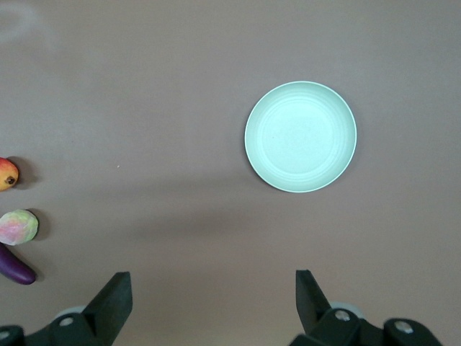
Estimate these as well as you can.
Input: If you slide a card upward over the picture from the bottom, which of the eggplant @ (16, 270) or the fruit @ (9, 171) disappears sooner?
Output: The eggplant
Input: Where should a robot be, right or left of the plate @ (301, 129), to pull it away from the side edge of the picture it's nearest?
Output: Left
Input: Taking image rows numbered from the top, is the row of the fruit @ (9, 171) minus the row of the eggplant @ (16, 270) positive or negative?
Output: Negative
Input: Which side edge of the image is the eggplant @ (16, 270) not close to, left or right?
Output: Right
